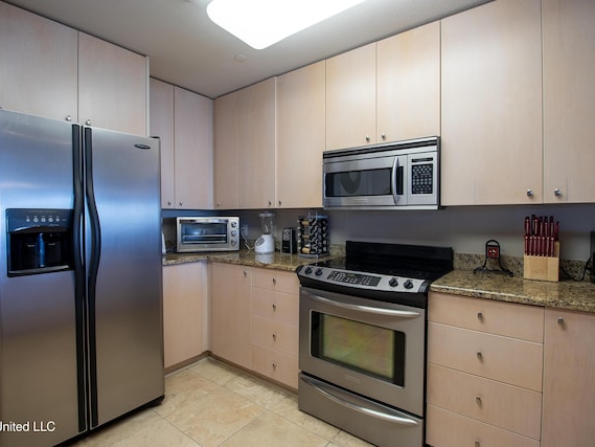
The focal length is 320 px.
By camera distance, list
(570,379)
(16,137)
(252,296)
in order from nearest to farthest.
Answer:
(570,379)
(16,137)
(252,296)

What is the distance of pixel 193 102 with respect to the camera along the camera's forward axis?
3037mm

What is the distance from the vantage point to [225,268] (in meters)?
2.63

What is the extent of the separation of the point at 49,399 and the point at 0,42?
6.34 ft

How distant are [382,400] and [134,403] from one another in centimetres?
153

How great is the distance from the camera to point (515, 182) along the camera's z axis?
5.41ft

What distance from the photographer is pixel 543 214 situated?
6.04 feet

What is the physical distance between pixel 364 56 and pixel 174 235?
7.60ft

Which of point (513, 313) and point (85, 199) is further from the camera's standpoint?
point (85, 199)

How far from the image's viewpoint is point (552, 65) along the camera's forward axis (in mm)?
1535

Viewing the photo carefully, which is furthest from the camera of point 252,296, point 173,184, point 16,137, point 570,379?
point 173,184

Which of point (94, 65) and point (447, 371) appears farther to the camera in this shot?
point (94, 65)

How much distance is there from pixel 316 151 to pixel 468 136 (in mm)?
1034

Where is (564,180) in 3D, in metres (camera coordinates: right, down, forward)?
(1.28, -0.21, 1.53)

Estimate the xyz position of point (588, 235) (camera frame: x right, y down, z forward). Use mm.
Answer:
(1573, 62, 1716)

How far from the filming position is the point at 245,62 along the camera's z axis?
244 cm

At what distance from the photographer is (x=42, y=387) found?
5.42 feet

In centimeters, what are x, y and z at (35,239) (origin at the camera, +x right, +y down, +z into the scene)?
(-136, 8, 165)

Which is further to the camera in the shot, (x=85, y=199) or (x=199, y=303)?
(x=199, y=303)

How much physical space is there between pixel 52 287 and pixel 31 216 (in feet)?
1.26

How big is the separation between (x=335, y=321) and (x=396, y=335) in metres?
0.40

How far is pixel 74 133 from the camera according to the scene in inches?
68.4

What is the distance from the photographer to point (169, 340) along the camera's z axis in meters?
2.51
